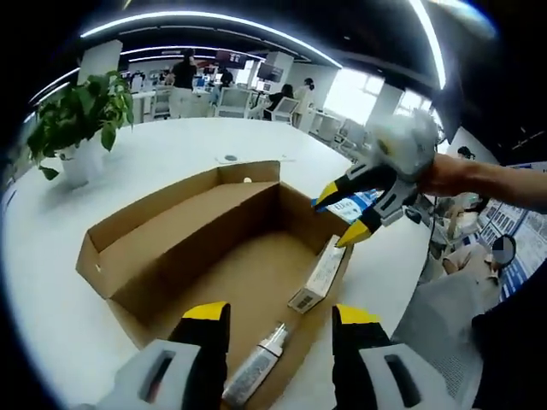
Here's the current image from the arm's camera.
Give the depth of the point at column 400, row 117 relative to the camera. 14.8 cm
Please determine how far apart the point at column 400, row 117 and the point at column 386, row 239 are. 37.7 cm
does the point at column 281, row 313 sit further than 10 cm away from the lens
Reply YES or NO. YES
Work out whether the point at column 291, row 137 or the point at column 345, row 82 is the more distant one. The point at column 345, row 82
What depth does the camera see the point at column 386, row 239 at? 44.5 cm
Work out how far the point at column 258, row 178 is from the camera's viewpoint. 32.4 cm
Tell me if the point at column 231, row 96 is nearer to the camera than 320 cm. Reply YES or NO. YES
